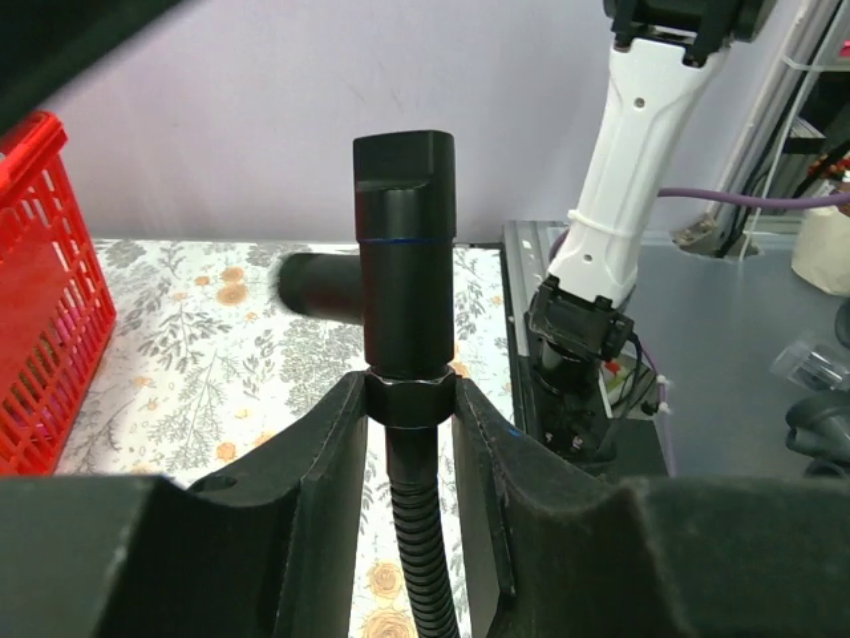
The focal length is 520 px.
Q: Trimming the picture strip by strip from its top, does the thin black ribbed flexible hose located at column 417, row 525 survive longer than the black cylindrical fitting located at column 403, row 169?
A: yes
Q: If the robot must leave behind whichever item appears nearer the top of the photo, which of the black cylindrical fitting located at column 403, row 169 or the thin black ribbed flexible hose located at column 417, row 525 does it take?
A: the thin black ribbed flexible hose
